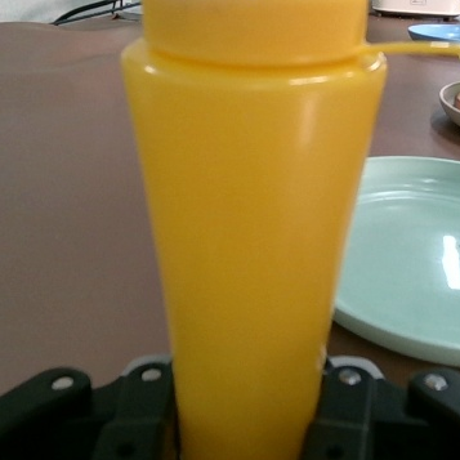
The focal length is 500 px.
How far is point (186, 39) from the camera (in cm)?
7.6
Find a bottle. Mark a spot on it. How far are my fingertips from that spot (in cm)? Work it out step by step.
Where the fingertips would meet: at (258, 338), depth: about 16.4 cm
Bottle: at (251, 195), depth: about 8.3 cm
Forward = object depth - fingertip depth = 8.3 - 16.4 = -8.1 cm
Right of the fingertips: about 0.4 cm
Down from the fingertips: about -5.3 cm
Straight-line distance = sqrt(forward^2 + right^2 + down^2) = sqrt((-8.1)^2 + 0.4^2 + (-5.3)^2) = 9.7 cm
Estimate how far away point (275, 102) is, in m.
0.076
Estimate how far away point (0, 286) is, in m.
0.266
